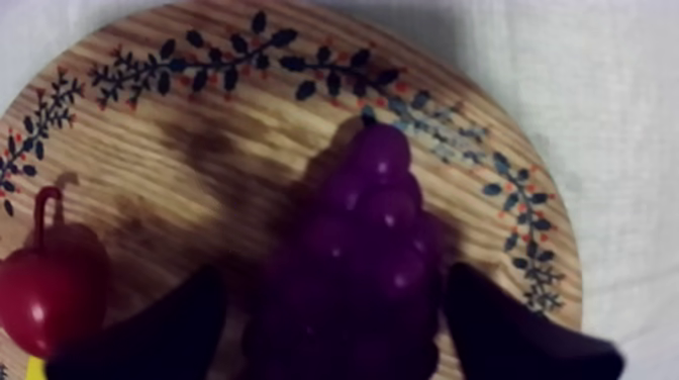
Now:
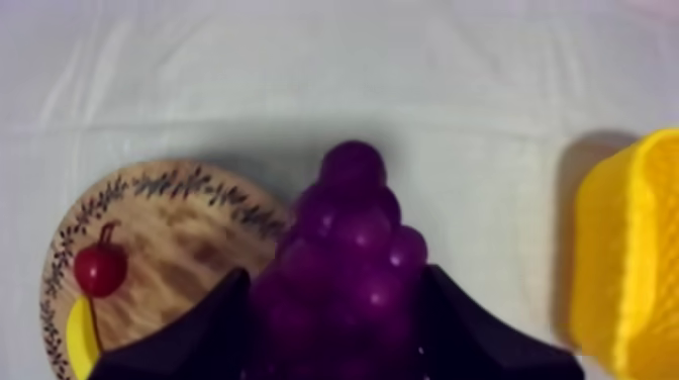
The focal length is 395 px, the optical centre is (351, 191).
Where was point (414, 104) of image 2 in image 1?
out of view
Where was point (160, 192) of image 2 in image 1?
[160, 88]
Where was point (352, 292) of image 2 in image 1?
moved
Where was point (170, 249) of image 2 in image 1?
[203, 214]
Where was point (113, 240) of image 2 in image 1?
[69, 217]
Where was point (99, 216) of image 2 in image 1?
[31, 171]
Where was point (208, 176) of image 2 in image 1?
[285, 32]
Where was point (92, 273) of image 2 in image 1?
[35, 316]
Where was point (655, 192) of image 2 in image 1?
out of view
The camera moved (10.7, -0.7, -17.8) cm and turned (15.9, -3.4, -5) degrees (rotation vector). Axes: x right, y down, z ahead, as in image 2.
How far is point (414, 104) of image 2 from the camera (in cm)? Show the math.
In image 1: out of view, so can't triangulate
Estimated depth ≈ 33.6 cm
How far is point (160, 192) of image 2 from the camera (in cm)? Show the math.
In image 1: (160, 88)
Lens distortion: too large to triangulate
Estimated depth ≈ 30.9 cm
